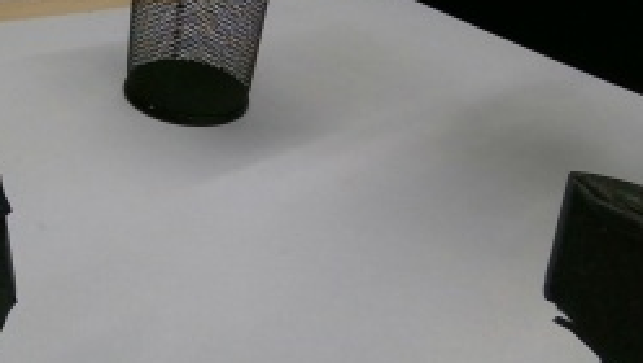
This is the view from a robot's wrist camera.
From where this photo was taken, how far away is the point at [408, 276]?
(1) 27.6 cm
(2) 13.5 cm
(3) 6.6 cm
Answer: 1
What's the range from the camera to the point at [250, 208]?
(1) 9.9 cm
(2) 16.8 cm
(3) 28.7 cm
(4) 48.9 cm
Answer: 3
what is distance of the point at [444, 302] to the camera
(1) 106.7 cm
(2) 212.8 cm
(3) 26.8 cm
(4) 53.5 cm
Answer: 3
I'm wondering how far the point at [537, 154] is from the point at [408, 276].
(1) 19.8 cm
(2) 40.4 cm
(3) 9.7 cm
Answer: 1
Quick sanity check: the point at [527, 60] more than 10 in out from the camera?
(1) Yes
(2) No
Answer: 1
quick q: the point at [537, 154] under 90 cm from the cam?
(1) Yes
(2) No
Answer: 1
